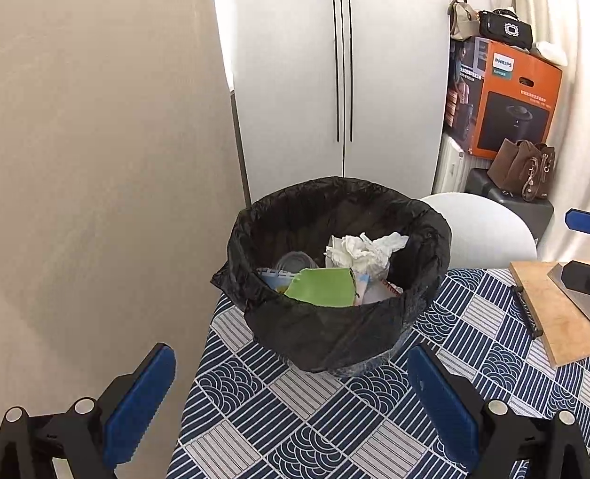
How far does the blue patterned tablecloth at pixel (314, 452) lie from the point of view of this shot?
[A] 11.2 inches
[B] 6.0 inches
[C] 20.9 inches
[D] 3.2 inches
[A] 11.2 inches
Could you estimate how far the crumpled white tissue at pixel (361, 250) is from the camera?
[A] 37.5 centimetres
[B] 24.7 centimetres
[A] 37.5 centimetres
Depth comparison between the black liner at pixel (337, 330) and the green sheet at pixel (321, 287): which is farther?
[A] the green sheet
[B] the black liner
[A] the green sheet
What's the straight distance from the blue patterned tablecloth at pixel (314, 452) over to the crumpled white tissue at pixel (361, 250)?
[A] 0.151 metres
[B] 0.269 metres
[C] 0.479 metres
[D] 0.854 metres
[B] 0.269 metres
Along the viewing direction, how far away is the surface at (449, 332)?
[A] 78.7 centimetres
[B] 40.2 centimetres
[B] 40.2 centimetres
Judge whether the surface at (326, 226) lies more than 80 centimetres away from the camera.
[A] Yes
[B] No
[B] No
